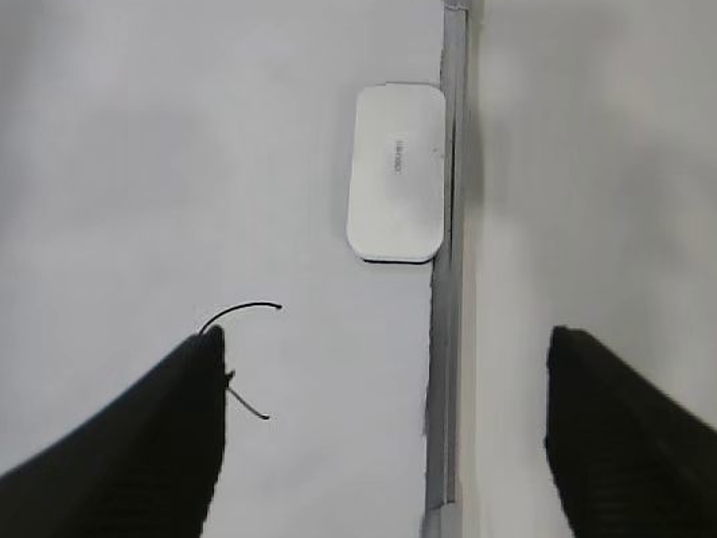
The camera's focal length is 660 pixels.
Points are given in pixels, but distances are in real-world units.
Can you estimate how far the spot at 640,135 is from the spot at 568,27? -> 4.2 inches
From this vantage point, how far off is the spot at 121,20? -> 20.4 inches
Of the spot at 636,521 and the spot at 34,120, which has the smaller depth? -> the spot at 636,521
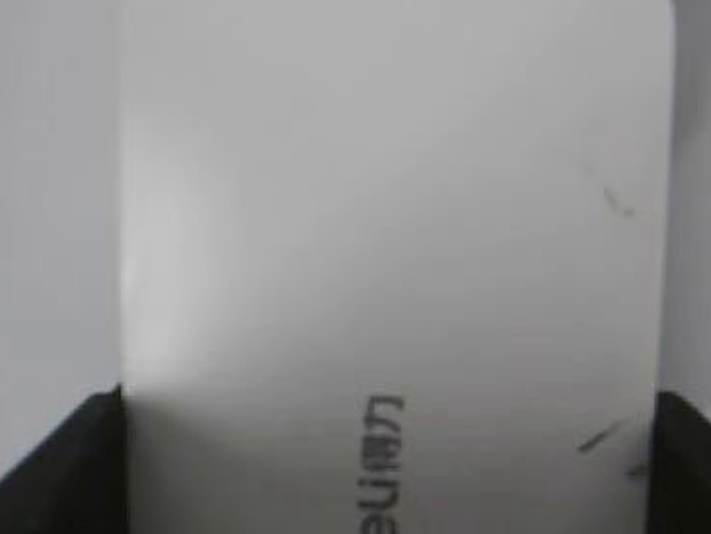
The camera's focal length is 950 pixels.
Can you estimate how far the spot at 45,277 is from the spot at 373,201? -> 2.5 inches
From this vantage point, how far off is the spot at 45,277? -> 5.8 inches
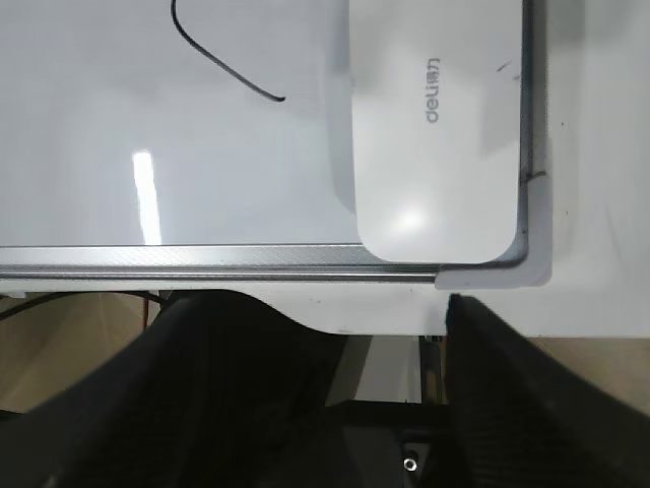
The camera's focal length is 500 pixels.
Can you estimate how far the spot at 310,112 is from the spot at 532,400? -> 6.7 inches
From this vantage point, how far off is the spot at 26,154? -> 10.3 inches
